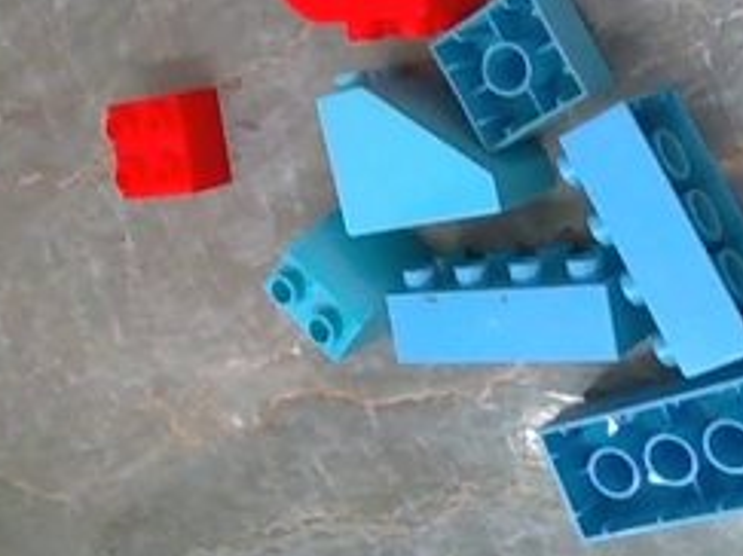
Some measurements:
<question>Pulling the small light-blue studded plastic brick at (720, 444) to centre it in the picture: is the leading edge its right or left side?
A: right
B: left</question>
<answer>B</answer>
<question>Where, right or left, would the light blue brick at (637, 160) be in a top-bottom flipped copy of the picture?
A: left
B: right</question>
<answer>B</answer>
<question>Which direction of camera yaw, left or right, would take the light blue brick at (637, 160) farther from the middle of the image?
A: right
B: left</question>
<answer>B</answer>
